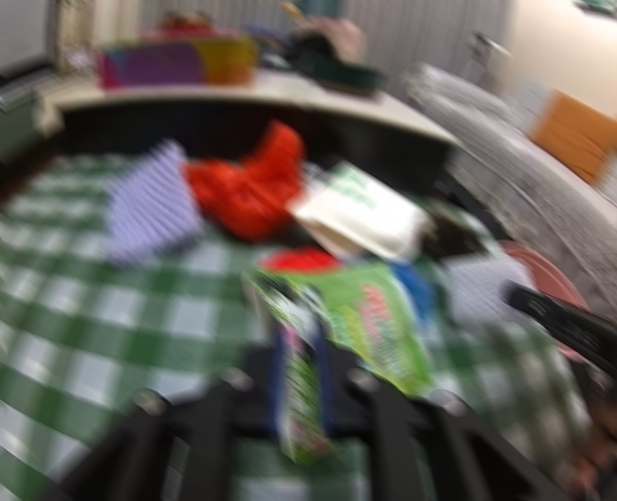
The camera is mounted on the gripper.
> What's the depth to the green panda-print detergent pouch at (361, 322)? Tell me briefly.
Roughly 17.0 cm from the viewpoint.
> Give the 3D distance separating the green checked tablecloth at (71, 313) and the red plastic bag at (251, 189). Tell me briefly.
Roughly 18.0 cm.
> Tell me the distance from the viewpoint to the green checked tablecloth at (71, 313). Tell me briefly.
Depth: 15.3 cm.
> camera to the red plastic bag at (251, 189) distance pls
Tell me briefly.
It's 23.2 cm away.
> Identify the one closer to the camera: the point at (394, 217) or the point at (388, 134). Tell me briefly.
The closer one is the point at (394, 217).
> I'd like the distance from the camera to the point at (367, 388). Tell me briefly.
Maybe 7.4 cm.
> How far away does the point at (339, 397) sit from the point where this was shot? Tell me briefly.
7.4 cm.
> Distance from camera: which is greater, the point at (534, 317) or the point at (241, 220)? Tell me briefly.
That would be the point at (241, 220).
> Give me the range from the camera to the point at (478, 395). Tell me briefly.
Approximately 16.5 cm.
